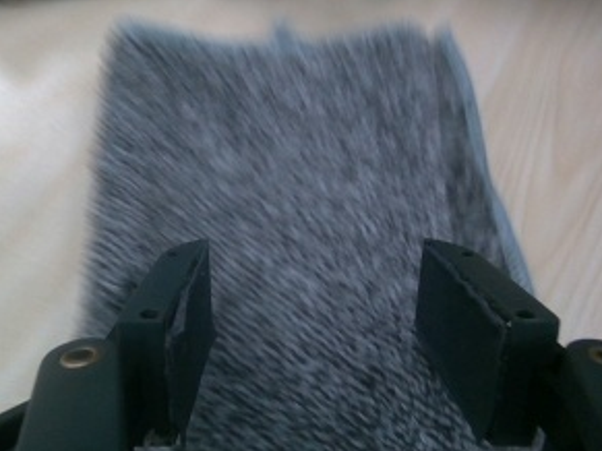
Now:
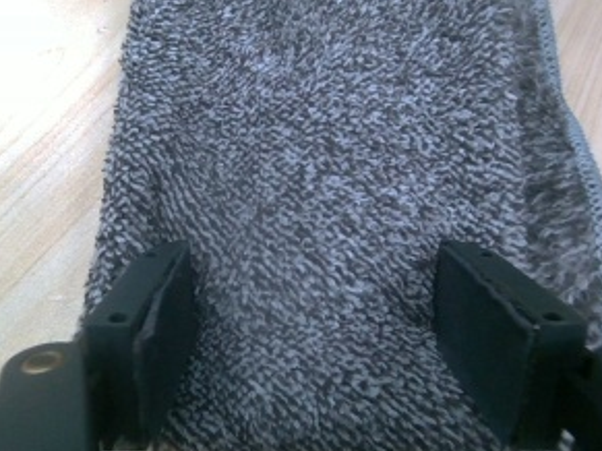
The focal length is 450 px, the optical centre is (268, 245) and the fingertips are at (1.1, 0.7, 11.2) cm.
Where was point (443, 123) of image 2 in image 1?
[384, 205]
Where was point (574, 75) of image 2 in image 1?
[495, 159]
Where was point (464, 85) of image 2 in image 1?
[399, 174]
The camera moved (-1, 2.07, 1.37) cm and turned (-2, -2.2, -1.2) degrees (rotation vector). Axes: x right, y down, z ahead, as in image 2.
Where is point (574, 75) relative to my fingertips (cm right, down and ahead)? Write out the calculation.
Match in image 1: (495, 159)
Lens distortion: small
Without the rotation = (495, 159) rotated by (2, 2.2, 1.2) degrees = (521, 146)
Disparity in y = 146 - 75 = 71 px
Pixels from centre = 146 - 245 = -99 px
Depth = (focal length * move down - pixels from centre * move ahead) / disparity = (450 * 2.07 - (-99) * 1.37) / 71 = (931.5 - (-135.63)) / 71 = 1067.13 / 71 = 15.0 cm
Right of the camera ≈ 10.3 cm
Down from the camera ≈ -5.8 cm
Offset = (right, down, depth) - fingertips = (10.3, -5.8, 15.0) - (1.1, 0.7, 11.2) = (9.2, -6.5, 3.8) cm
If I closed now, would that point be between the fingertips? no
